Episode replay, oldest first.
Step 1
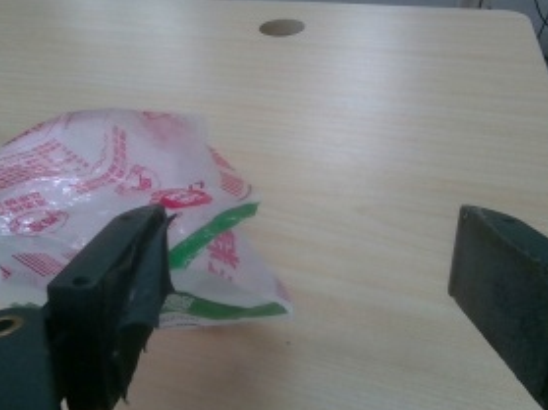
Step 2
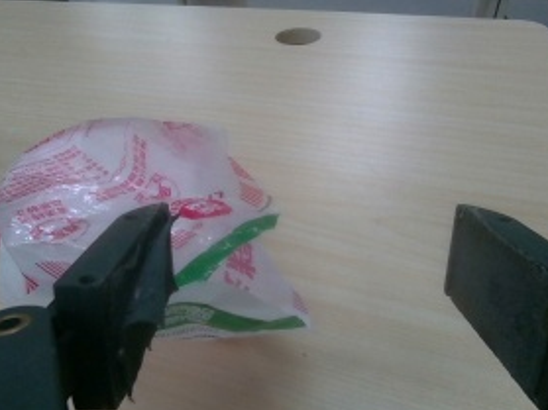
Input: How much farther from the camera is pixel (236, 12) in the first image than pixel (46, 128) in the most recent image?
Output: 150 millimetres
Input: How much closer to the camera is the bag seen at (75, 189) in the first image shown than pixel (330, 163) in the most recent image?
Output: 116 millimetres
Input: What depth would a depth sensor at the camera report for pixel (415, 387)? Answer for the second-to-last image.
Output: about 176 millimetres
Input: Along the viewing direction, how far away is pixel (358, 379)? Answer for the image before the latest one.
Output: about 180 millimetres
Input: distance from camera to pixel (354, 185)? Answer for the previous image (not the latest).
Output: about 268 millimetres
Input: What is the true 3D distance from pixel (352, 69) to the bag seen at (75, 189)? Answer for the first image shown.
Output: about 278 millimetres
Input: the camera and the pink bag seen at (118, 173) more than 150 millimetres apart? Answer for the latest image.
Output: yep
